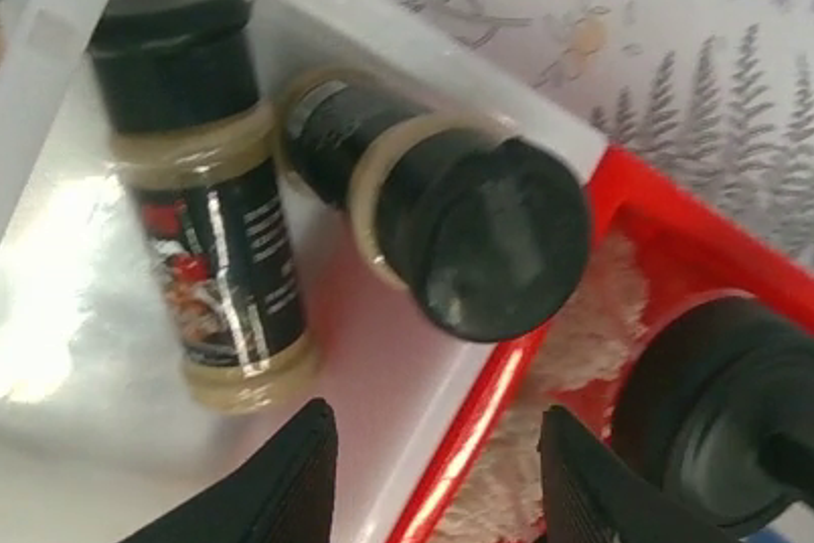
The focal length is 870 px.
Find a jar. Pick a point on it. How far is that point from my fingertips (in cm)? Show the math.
Where the fingertips would meet: pixel (441, 417), depth ≈ 14.9 cm
Jar: pixel (173, 59), depth ≈ 19.0 cm
Ahead = object depth − fingertip depth = 19.0 − 14.9 = 4.1 cm
Right of the fingertips ≈ -5.9 cm
Down from the fingertips ≈ -7.3 cm
Total distance = √(ahead² + right² + down²) = √(4.1² + (-5.9)² + (-7.3)²) = 10.2 cm
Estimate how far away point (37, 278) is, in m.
0.234
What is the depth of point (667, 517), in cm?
9.6
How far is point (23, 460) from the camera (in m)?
0.251
